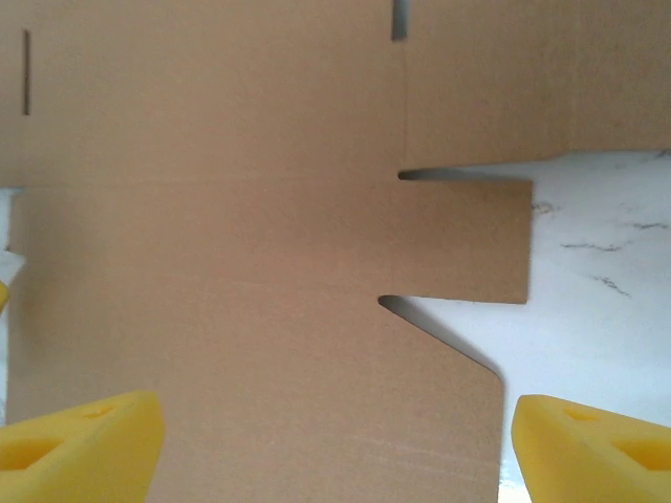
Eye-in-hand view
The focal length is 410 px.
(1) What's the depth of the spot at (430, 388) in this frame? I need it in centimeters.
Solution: 16.3 cm
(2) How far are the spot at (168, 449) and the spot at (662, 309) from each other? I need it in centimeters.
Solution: 24.7 cm
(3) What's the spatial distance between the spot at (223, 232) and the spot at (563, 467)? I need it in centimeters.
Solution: 18.1 cm
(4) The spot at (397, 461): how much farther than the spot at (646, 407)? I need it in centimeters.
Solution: 4.0 cm
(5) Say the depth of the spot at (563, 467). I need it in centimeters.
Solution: 7.4 cm
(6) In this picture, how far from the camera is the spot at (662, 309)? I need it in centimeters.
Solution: 12.8 cm
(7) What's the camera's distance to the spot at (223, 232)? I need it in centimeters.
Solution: 21.6 cm
